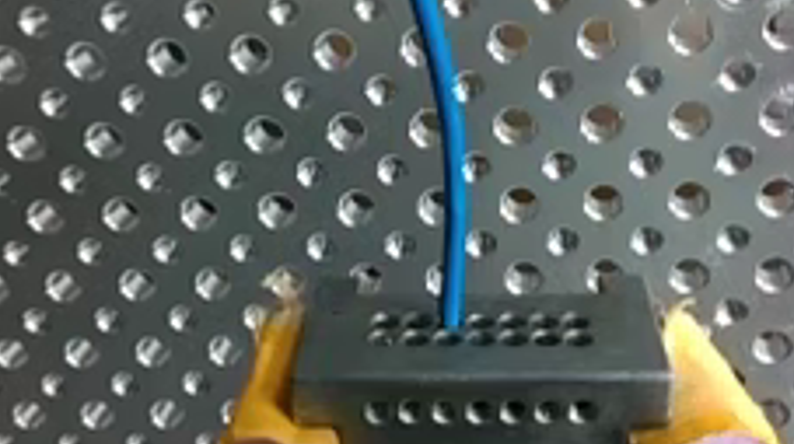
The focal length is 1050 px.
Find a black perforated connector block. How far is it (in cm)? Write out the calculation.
Pixel: (533, 382)
Endpoints: (295, 370), (666, 370)
Size in pixels = 666 - 295 = 371 px
True size: about 4.1 cm
Depth = focal length * true size / size in pixels = 1050 * 4.1 / 371 = 11.6 cm
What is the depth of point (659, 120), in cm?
24.1
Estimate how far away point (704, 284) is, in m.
0.257
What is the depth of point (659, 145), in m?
0.243
